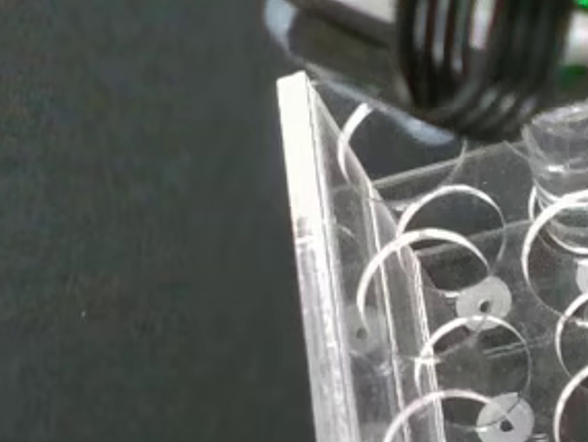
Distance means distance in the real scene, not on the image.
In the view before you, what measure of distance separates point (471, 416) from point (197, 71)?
103 mm

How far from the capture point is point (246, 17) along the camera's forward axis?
0.941 ft

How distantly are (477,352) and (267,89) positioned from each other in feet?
0.26

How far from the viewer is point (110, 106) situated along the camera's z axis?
289 millimetres

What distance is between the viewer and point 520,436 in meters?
0.23

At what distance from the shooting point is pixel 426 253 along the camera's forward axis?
0.805ft

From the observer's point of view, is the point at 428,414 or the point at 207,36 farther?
the point at 207,36

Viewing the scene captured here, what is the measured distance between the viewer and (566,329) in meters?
0.23

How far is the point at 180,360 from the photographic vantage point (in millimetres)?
258

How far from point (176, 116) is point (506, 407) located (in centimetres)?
10.1

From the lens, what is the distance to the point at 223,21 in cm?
28.9

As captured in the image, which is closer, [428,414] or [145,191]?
[428,414]

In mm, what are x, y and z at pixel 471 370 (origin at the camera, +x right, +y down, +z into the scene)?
(33, 28, 235)

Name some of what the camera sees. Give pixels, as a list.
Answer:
- clear tube (582, 193)

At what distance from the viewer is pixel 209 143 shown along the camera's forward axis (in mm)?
277

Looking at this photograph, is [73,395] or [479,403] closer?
[479,403]

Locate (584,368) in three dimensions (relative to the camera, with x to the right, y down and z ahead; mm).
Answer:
(53, 27, 228)

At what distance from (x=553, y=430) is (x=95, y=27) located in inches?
5.70
